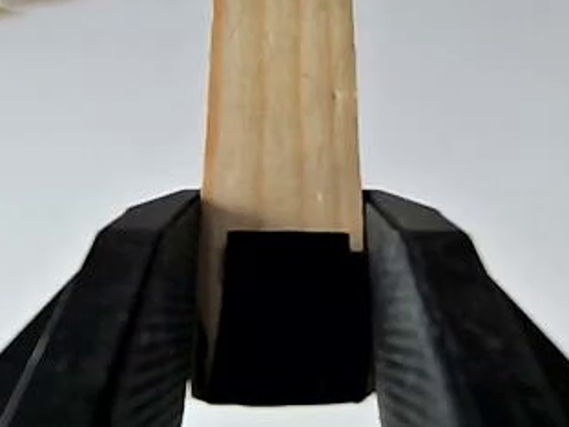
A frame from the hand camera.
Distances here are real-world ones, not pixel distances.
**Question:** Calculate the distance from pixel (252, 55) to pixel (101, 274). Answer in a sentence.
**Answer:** The direct distance between pixel (252, 55) and pixel (101, 274) works out to 5.4 centimeters.

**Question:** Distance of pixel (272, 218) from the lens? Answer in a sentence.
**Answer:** The camera depth at pixel (272, 218) is 9.4 centimeters.

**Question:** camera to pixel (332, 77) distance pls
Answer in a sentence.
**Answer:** The camera's distance to pixel (332, 77) comes out to 10.3 centimeters.

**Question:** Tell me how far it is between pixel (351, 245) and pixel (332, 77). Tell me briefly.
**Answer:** Straight-line distance, pixel (351, 245) to pixel (332, 77): 3.3 centimeters.

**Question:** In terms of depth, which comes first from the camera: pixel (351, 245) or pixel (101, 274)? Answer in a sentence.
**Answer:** In the comparison between pixel (351, 245) and pixel (101, 274), the closer to the camera is pixel (101, 274).

